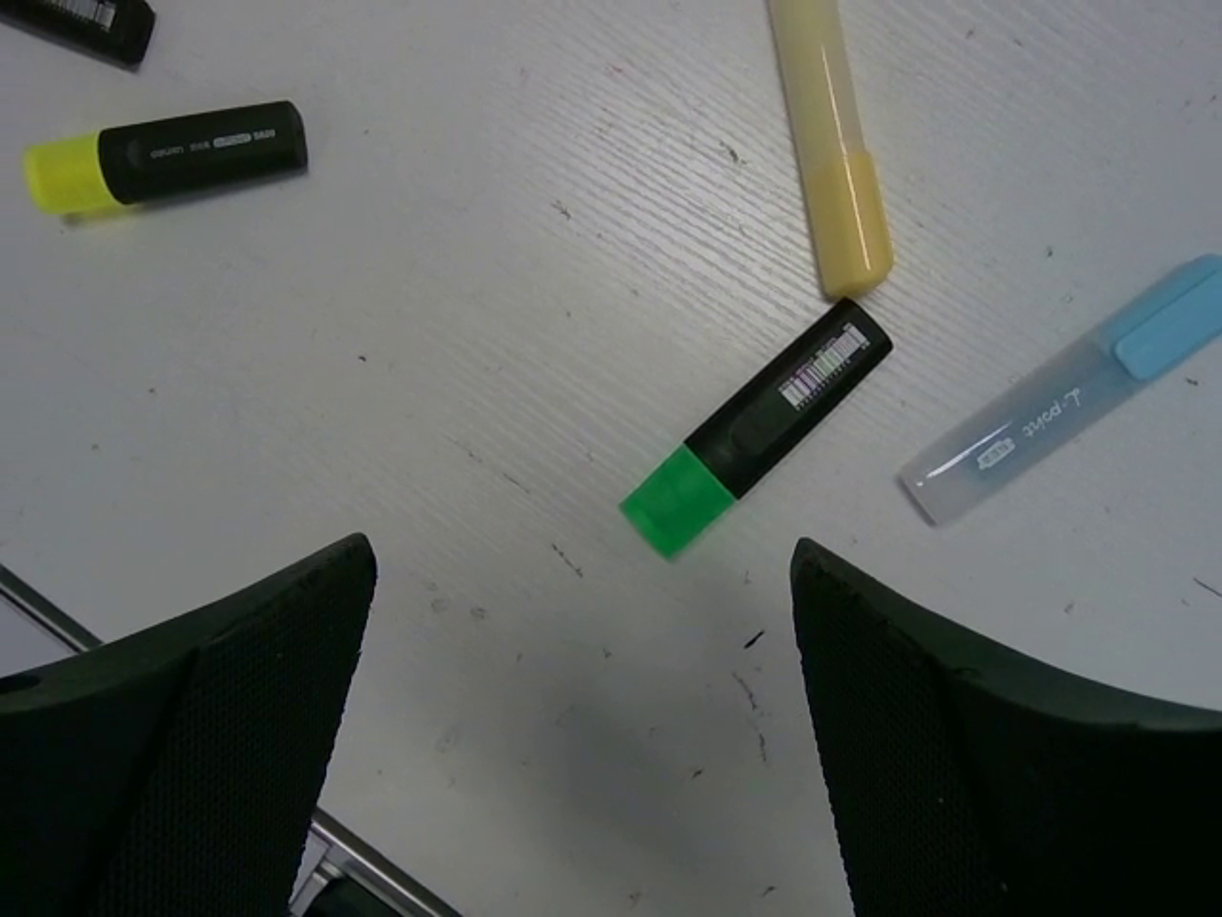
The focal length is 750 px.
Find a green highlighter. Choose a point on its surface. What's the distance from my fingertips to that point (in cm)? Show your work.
Where the fingertips would meet: pixel (579, 553), depth ≈ 14.9 cm
Green highlighter: pixel (757, 428), depth ≈ 24.9 cm
Forward = object depth - fingertip depth = 24.9 - 14.9 = 10.0 cm
Right of the fingertips ≈ 5.5 cm
Down from the fingertips ≈ -3.0 cm
Distance = √(forward² + right² + down²) = √(10.0² + 5.5² + (-3.0)²) = 11.8 cm
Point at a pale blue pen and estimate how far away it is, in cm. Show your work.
Pixel: (1173, 319)
Edge pixels: (1054, 359), (1097, 420)
Span in pixels = √((1097 - 1054)² + (420 - 359)²) = 75 px
Physical span ≈ 2.3 cm
Depth = focal length · physical span / span in pixels = 750 · 2.3 / 75 = 23.0 cm
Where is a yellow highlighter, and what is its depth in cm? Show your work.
Pixel: (846, 211)
Edge pixels: (796, 151), (862, 138)
Span in pixels = √((862 - 796)² + (151 - 138)²) = 67 px
Physical span ≈ 2.1 cm
Depth = focal length · physical span / span in pixels = 750 · 2.1 / 67 = 23.5 cm
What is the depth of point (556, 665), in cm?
28.0
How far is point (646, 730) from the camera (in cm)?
27.7
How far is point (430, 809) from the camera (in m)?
0.292
